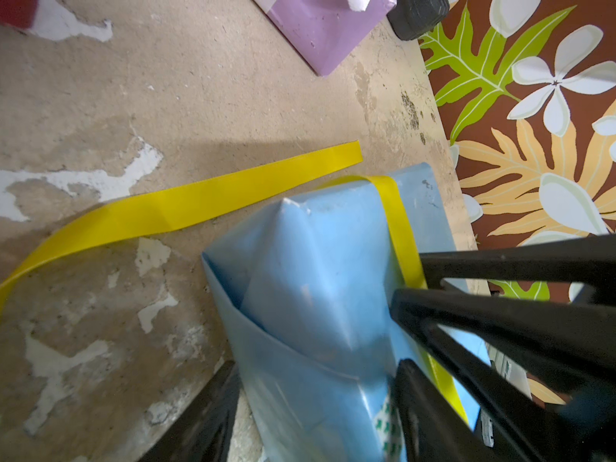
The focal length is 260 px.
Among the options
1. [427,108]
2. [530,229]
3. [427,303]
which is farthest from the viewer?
[530,229]

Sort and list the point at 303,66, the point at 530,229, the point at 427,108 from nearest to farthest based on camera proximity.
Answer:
the point at 303,66 → the point at 427,108 → the point at 530,229

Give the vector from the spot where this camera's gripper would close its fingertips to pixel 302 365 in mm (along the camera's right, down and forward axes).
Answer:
(-7, -6, -6)

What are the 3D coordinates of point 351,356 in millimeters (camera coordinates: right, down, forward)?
(14, 38, 83)

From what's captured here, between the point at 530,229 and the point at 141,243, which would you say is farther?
the point at 530,229

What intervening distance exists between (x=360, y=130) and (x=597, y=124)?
44.7 cm

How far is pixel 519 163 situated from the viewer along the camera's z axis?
18.80 inches

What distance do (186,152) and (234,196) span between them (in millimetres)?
32

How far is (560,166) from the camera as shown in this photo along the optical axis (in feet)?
1.441

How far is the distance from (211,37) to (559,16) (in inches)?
22.60

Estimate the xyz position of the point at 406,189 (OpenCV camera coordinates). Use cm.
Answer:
(5.1, -2.0, 13.1)

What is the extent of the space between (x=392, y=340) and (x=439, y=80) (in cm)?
61.2

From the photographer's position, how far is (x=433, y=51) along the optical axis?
0.533 meters

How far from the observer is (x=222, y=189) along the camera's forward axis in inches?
5.76

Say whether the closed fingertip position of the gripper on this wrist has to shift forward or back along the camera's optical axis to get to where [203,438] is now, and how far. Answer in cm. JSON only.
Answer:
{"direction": "back", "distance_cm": 2.3}

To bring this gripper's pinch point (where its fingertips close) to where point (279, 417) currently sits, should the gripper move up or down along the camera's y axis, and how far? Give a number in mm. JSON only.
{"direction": "down", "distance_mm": 24}

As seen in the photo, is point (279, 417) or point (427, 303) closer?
point (427, 303)

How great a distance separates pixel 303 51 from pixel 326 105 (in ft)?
0.143

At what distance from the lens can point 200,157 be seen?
5.57 inches

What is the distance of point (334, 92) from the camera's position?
9.70 inches

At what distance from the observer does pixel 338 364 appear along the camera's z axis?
0.083 meters

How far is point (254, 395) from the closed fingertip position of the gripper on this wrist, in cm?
4.3

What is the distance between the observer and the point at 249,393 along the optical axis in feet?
0.404

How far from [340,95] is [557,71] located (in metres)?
0.446

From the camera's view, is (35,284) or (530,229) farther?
(530,229)

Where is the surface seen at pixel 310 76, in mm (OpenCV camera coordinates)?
(2, -125, 223)

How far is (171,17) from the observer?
146mm
